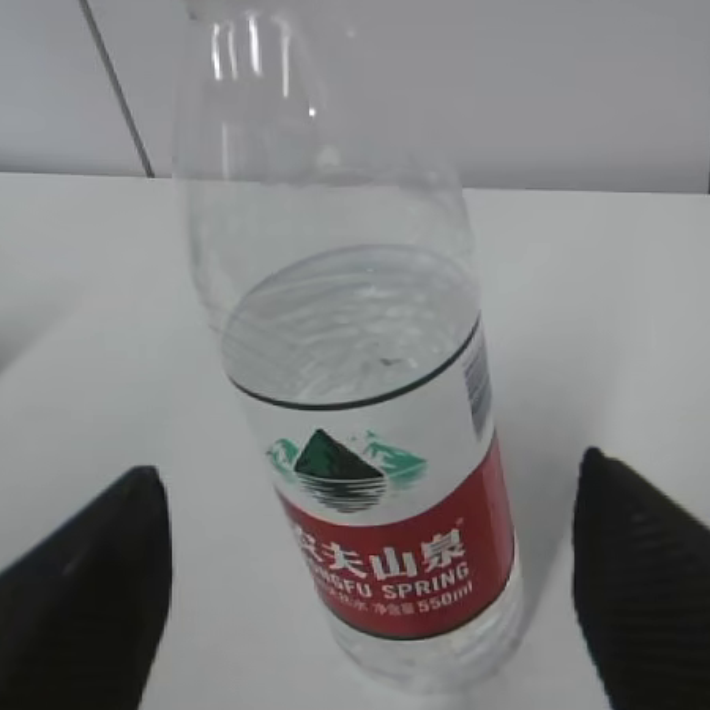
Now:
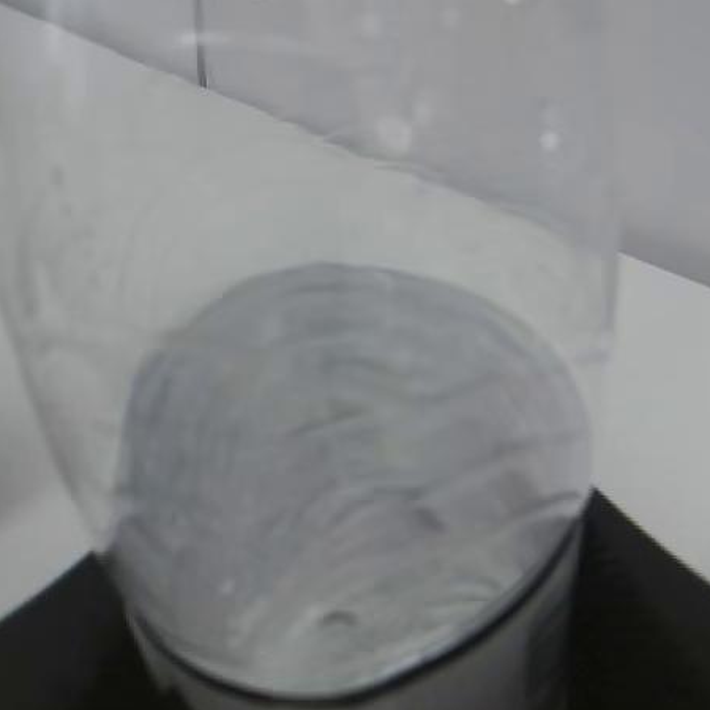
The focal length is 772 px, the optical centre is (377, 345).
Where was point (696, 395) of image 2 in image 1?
[595, 266]
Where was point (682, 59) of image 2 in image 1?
[503, 30]
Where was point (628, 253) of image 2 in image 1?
[524, 184]
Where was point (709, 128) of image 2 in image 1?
[542, 73]
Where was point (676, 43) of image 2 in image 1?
[494, 21]
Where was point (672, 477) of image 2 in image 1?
[590, 325]
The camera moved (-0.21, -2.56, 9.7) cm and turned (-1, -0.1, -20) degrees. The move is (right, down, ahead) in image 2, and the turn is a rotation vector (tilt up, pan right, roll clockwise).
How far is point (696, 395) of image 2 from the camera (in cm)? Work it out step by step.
Match in image 1: (595, 266)
Lens distortion: small
Without the rotation = (595, 266) rotated by (1, 0.1, 20) degrees = (613, 332)
Disparity in x = 613 − 696 = -83 px
Pixels from centre = 613 − 377 = 236 px
Depth = (focal length × move right − pixels from centre × move ahead) ÷ disparity = (772 × (-0.21) − 236 × 9.7) ÷ (-83) = (-162.12 − 2289.2) ÷ (-83) = -2451.32 ÷ (-83) = 29.5 cm
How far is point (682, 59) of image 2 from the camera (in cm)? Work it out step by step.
Match in image 1: (503, 30)
Lens distortion: small
Without the rotation = (503, 30) rotated by (1, 0.1, 20) degrees = (608, 77)
Disparity in x = 608 − 682 = -74 px
Pixels from centre = 608 − 377 = 231 px
Depth = (focal length × move right − pixels from centre × move ahead) ÷ disparity = (772 × (-0.21) − 231 × 9.7) ÷ (-74) = (-162.12 − 2240.7) ÷ (-74) = -2402.82 ÷ (-74) = 32.5 cm
